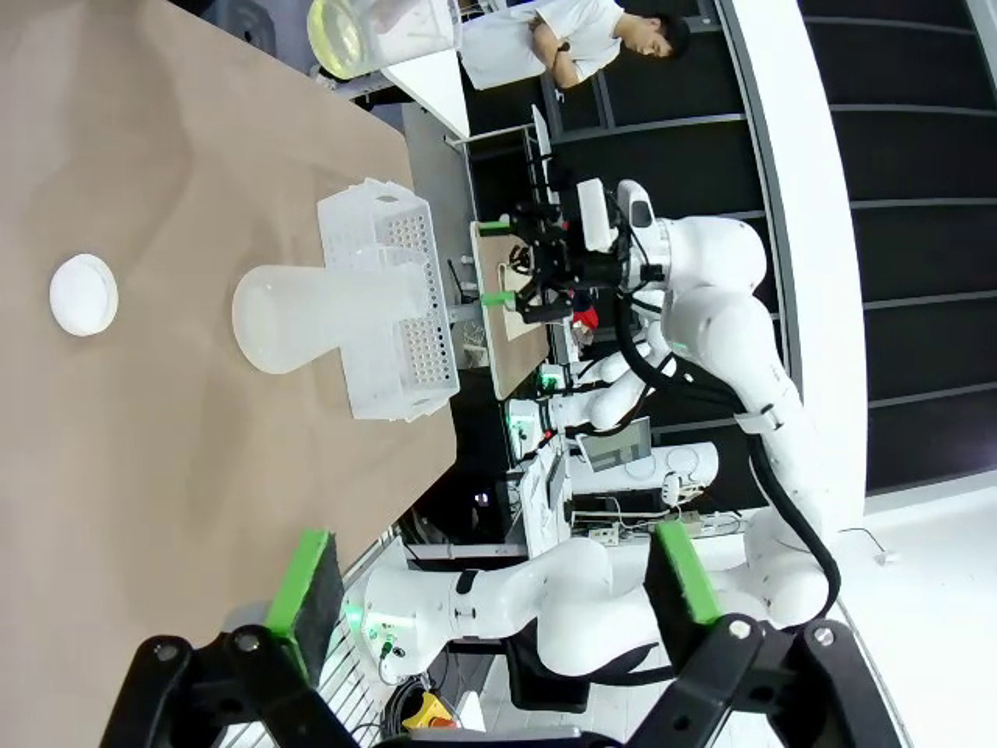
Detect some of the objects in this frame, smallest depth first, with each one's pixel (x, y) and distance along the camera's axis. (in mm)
white round lid: [83, 290]; 296 mm
clear plastic container: [284, 318]; 535 mm
white plastic basket: [405, 370]; 837 mm

